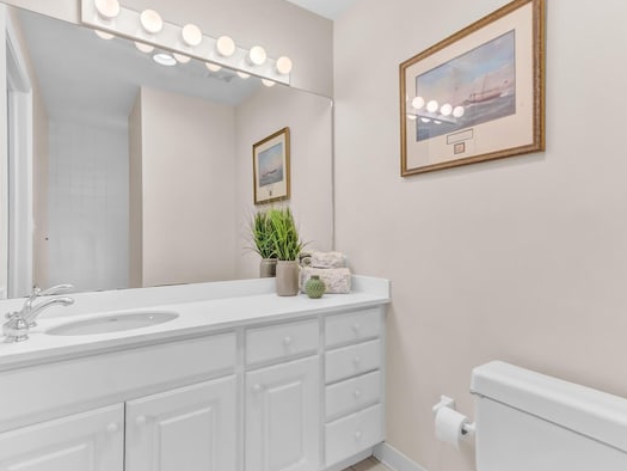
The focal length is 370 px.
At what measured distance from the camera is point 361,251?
6.26 ft

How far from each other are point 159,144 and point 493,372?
5.32ft

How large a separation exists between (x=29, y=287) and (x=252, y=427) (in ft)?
3.18

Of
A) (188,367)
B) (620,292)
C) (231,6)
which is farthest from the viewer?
(231,6)

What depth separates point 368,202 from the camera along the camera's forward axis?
1.87 metres

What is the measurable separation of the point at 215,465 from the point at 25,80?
156 centimetres

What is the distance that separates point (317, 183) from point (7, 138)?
1.30 meters

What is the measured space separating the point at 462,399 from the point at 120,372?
3.99 ft

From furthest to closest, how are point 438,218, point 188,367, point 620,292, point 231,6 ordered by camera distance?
point 231,6, point 438,218, point 188,367, point 620,292

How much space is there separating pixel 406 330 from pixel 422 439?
1.53 feet

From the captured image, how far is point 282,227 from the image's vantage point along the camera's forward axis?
1.93 metres

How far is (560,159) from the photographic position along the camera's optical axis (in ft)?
3.59

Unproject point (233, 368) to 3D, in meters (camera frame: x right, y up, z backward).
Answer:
(-0.28, -0.48, -1.33)

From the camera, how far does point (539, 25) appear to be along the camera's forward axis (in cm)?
112

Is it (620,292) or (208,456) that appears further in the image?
(208,456)

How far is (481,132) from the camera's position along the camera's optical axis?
1.31 metres

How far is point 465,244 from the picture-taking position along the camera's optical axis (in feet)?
4.57

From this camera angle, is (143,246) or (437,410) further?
(143,246)

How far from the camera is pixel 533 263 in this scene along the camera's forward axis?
1175 mm

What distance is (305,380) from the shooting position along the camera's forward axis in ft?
4.92

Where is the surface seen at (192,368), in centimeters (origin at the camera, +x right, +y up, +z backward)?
(-40, -45, -125)

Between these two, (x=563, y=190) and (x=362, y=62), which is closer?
(x=563, y=190)

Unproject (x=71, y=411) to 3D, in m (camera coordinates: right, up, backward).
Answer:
(-0.68, -0.50, -1.08)
